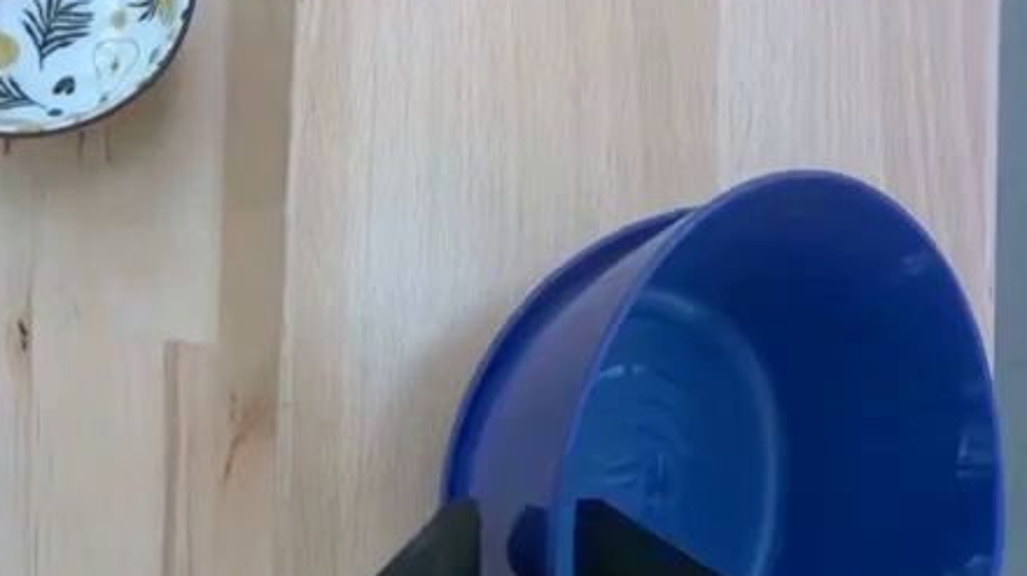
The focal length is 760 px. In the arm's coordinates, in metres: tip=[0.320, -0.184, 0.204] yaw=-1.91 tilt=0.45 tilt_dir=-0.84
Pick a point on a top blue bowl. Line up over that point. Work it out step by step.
Top blue bowl: pixel (734, 378)
Where the gripper would land: (526, 521)
Offset right in the image ≈ 0.055 m
Offset up in the image ≈ 0.024 m
Image right, in the arm's axes = (cos(yaw), sin(yaw)) = (cos(-1.91), sin(-1.91)) = (-0.333, -0.943)
Image up, in the arm's axes = (-sin(yaw), cos(yaw)) = (0.943, -0.333)
Move = offset right × image right + offset up × image up = 0.055 × (-0.333, -0.943) + 0.024 × (0.943, -0.333) = (0.004, -0.060) m
New position = tip + move = (0.320, -0.184) + (0.004, -0.060) = (0.324, -0.244) m
Length of the move = √(0.004² + (-0.060)²) = 0.060 m
Lined up to begin with (within 0.02 m)? 0.060 ≥ 0.02, so no
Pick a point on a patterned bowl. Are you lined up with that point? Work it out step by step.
Patterned bowl: pixel (12, 52)
Where the gripper would land: (526, 521)
Offset right in the image ≈ -0.135 m
Offset up in the image ≈ 0.153 m
Image right, in the arm's axes = (cos(yaw), sin(yaw)) = (cos(-1.91), sin(-1.91)) = (-0.333, -0.943)
Image up, in the arm's axes = (-sin(yaw), cos(yaw)) = (0.943, -0.333)
Move = offset right × image right + offset up × image up = -0.135 × (-0.333, -0.943) + 0.153 × (0.943, -0.333) = (0.189, 0.076) m
New position = tip + move = (0.320, -0.184) + (0.189, 0.076) = (0.509, -0.108) m
Length of the move = √(0.189² + 0.076²) = 0.204 m
Lined up (within 0.02 m)? 0.204 ≥ 0.02, so no
